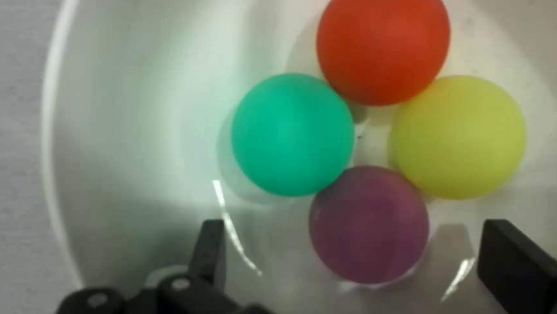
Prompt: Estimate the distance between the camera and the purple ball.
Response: 15.4 cm

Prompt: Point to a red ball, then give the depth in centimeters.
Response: (383, 37), 13.7 cm

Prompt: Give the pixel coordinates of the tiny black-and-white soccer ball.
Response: The camera can't see the tiny black-and-white soccer ball from here.

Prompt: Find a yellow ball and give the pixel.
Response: (458, 137)

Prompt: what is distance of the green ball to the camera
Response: 14.2 cm

